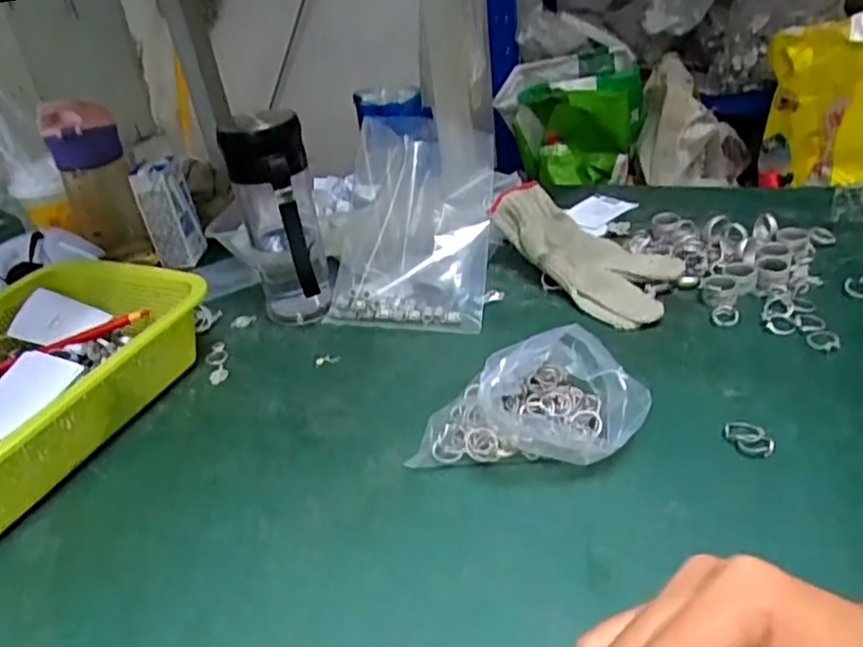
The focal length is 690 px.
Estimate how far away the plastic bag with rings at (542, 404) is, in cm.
44.9
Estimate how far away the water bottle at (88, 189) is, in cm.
72.6
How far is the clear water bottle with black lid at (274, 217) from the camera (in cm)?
60.2
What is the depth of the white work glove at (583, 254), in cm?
62.8
